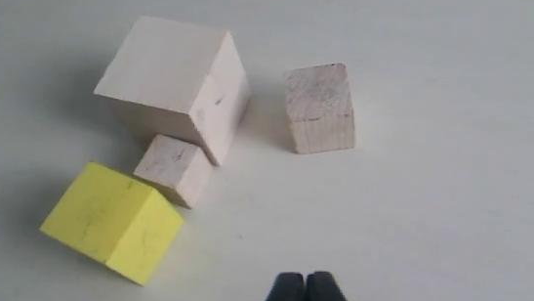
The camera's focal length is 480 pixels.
If you spun the picture half a turn, which of the yellow cube at (110, 217) or the tiny wood cube at (174, 164) would sit lower in the frame?
the tiny wood cube
Turn the image upside down: which of the tiny wood cube at (174, 164) or the yellow cube at (110, 217) would now appear lower?
the tiny wood cube
Pushing it away from the image centre, which direction does the tiny wood cube at (174, 164) go: right or left?
left
